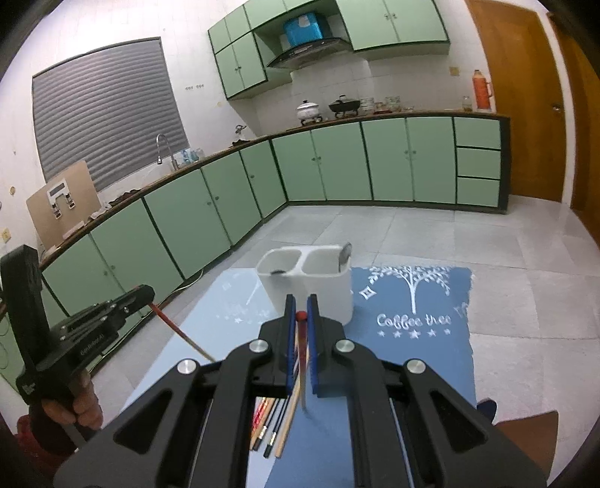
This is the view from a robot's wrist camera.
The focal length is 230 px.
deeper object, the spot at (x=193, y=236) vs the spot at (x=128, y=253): spot at (x=193, y=236)
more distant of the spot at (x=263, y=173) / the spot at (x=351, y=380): spot at (x=263, y=173)
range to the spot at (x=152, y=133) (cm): 158
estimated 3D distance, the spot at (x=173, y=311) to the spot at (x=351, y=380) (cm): 161
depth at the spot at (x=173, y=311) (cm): 135
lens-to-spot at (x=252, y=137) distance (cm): 257
